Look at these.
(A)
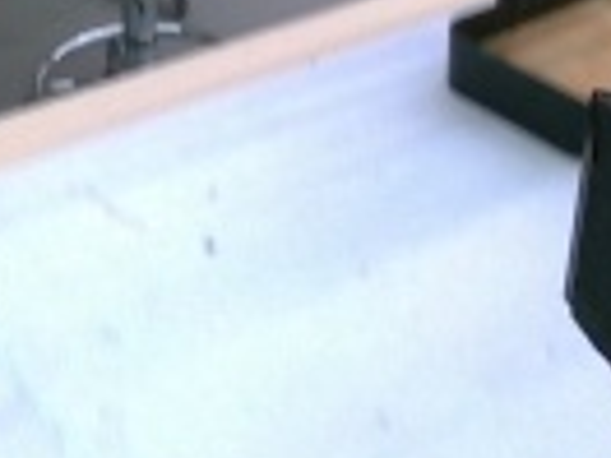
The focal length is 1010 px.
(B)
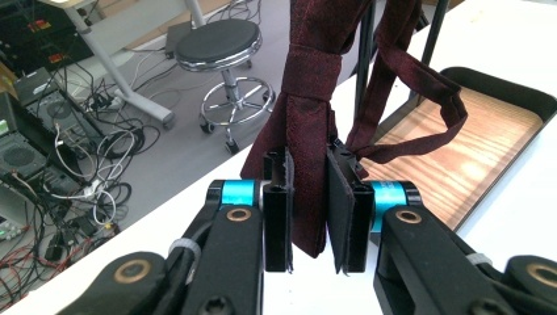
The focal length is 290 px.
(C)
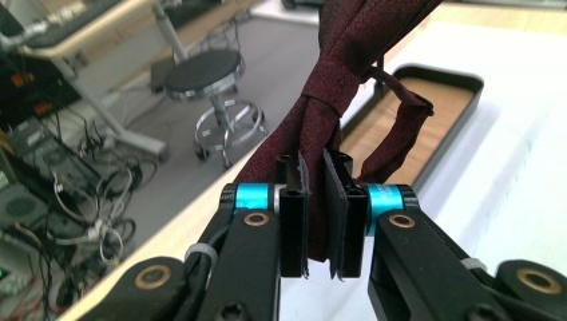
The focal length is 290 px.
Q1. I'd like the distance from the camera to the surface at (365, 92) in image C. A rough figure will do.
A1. ~14 inches

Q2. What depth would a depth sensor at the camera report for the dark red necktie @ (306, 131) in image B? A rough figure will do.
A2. ~4 inches

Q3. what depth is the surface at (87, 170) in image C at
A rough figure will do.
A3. ~54 inches

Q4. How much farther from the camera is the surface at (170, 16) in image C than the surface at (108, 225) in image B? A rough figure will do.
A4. 45 inches

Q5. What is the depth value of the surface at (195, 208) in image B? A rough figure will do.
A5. ~11 inches

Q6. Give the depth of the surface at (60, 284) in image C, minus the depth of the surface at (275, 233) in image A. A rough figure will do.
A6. 29 inches

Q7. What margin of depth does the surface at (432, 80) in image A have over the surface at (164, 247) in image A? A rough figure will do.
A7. ~4 inches

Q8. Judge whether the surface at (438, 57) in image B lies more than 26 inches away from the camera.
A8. no

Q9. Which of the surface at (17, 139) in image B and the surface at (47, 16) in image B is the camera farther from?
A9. the surface at (47, 16) in image B

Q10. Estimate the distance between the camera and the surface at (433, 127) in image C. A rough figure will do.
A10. ~12 inches

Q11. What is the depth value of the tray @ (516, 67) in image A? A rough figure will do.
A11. ~17 inches

